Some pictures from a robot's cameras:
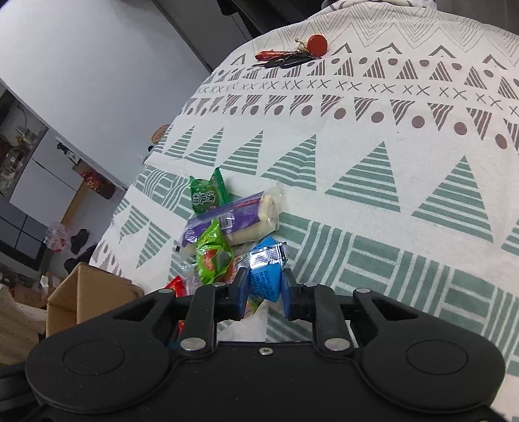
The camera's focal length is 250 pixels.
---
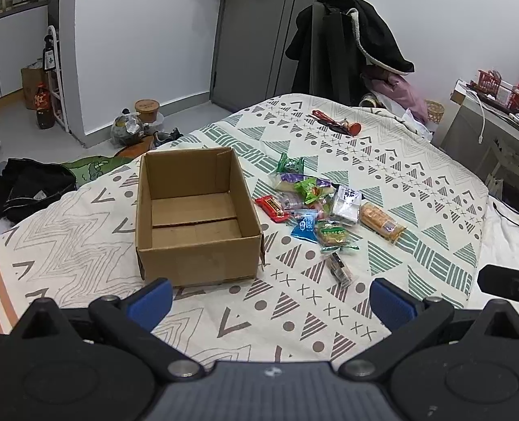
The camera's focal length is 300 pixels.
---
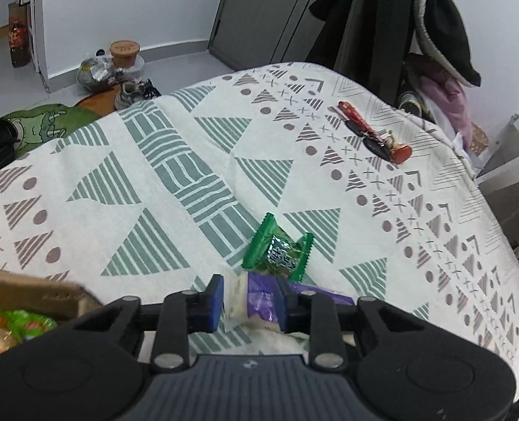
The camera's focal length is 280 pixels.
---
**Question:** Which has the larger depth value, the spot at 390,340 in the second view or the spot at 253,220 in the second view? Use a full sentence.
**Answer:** Of the spot at 390,340 in the second view and the spot at 253,220 in the second view, the camera is farther from the spot at 253,220 in the second view.

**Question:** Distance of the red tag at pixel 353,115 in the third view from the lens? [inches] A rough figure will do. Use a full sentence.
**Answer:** The red tag at pixel 353,115 in the third view is at a depth of 17 inches.

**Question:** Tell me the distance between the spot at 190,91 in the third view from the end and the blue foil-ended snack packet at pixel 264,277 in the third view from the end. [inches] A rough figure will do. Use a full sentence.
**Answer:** The actual distance between the spot at 190,91 in the third view from the end and the blue foil-ended snack packet at pixel 264,277 in the third view from the end is close to 62 inches.

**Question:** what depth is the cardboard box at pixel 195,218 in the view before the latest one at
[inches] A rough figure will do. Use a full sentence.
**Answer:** The distance between the lens and the cardboard box at pixel 195,218 in the view before the latest one is 19 inches.

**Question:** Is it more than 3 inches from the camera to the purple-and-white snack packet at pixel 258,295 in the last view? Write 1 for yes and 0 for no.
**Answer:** 1

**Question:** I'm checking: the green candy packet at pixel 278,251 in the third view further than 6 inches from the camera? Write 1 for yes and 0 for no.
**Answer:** 1

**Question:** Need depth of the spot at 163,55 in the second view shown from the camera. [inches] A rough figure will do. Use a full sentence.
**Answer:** The spot at 163,55 in the second view shown is at a depth of 57 inches.

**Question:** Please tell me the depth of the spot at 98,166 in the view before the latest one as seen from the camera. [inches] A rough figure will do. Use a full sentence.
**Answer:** Measured from the camera, the spot at 98,166 in the view before the latest one is 49 inches away.

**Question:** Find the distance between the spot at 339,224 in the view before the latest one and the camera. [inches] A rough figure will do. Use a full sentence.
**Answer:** The distance between the lens and the spot at 339,224 in the view before the latest one is 20 inches.

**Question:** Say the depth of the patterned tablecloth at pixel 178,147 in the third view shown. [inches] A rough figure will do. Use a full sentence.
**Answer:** The camera sees the patterned tablecloth at pixel 178,147 in the third view shown at a depth of 11 inches.

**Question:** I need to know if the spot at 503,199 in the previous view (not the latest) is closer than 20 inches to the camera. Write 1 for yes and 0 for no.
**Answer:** 0

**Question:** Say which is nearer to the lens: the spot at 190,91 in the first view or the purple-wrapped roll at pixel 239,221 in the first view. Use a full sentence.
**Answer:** The nearer to the camera, of the spot at 190,91 in the first view and the purple-wrapped roll at pixel 239,221 in the first view, is the purple-wrapped roll at pixel 239,221 in the first view.

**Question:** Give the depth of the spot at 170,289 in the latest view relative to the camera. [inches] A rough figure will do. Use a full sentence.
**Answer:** The estimated depth of the spot at 170,289 in the latest view from the camera is 8 inches.

